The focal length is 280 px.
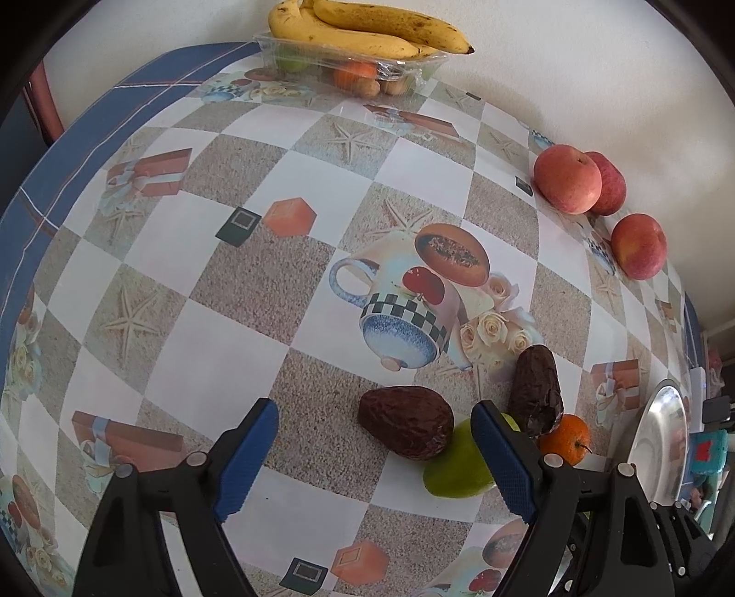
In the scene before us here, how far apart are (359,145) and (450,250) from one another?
10.9 centimetres

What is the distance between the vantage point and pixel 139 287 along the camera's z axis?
0.129 m

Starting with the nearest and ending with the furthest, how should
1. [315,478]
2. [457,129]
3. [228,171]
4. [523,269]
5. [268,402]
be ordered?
[268,402] < [315,478] < [228,171] < [523,269] < [457,129]

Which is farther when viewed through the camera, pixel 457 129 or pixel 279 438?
pixel 457 129

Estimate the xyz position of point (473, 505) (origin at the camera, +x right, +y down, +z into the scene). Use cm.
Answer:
(6.0, 10.9, 13.5)

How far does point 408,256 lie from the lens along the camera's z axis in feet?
0.555

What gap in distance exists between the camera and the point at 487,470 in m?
0.110

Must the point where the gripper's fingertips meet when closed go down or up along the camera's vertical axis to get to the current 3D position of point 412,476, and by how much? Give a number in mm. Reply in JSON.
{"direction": "down", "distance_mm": 47}

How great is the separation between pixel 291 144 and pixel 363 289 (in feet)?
0.426

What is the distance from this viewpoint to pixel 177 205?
0.146m

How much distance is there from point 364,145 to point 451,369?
177 millimetres

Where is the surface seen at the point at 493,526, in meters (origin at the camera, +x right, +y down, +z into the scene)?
(0.077, 0.129, 0.132)

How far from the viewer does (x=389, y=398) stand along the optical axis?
122 millimetres

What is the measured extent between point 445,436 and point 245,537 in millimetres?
117

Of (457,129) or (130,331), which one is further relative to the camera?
(457,129)

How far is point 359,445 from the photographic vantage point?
0.134 meters

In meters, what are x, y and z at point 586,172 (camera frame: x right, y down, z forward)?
(0.199, -0.140, 0.178)

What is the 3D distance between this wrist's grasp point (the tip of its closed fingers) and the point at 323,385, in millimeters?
26

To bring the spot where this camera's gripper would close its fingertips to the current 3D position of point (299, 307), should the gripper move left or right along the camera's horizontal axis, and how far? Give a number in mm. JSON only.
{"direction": "left", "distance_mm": 39}

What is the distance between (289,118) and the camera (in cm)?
18.6

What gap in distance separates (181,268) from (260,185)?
75 mm

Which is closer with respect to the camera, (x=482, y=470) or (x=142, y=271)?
(x=482, y=470)

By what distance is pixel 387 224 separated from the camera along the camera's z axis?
172mm

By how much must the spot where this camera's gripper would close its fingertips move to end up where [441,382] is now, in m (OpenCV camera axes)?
(0.039, -0.001, 0.023)

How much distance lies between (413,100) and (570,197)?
19.3cm

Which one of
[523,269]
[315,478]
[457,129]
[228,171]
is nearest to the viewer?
[315,478]

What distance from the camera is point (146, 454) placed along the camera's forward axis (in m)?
0.105
